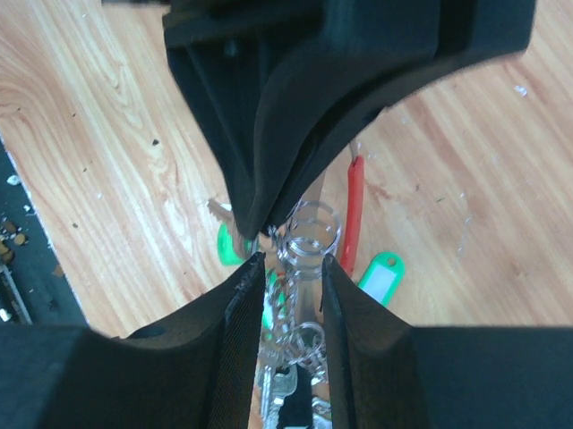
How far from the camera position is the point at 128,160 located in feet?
0.863

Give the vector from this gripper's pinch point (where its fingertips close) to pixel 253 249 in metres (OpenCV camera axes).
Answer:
(-0.017, -0.003, 0.023)

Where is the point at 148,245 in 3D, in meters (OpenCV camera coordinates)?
(-0.088, 0.020, 0.251)

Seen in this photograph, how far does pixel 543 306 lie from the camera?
0.258 meters

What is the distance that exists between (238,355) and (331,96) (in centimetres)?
6.4

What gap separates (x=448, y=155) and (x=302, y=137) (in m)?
0.211

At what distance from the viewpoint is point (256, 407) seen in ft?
0.768

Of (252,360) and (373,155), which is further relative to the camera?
(373,155)

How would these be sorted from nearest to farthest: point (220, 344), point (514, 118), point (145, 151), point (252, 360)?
point (220, 344) < point (252, 360) < point (145, 151) < point (514, 118)

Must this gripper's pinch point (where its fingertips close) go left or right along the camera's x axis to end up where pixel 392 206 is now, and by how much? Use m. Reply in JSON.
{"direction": "right", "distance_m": 0.072}

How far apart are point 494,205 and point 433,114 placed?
0.081 metres

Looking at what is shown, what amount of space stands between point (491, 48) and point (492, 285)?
230 mm

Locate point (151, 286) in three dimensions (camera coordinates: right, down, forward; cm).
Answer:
(-8.4, 4.5, 24.6)

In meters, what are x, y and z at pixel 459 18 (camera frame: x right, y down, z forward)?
(0.031, -0.035, 0.067)

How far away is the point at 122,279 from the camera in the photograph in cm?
24.6

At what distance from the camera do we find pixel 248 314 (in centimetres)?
10.4

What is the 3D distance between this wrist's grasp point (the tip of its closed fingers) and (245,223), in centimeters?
2.4

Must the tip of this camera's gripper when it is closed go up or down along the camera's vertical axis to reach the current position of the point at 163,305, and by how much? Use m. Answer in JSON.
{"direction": "down", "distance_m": 0.038}

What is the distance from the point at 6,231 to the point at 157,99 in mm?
134

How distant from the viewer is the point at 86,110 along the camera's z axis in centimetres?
26.9

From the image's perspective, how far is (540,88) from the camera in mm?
296

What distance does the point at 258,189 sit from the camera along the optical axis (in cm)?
12.6

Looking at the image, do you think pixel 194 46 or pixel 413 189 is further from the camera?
pixel 413 189

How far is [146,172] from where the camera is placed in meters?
0.262

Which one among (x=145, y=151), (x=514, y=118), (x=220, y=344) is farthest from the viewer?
(x=514, y=118)

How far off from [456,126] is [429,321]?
0.479ft

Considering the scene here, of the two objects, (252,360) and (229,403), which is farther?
(252,360)
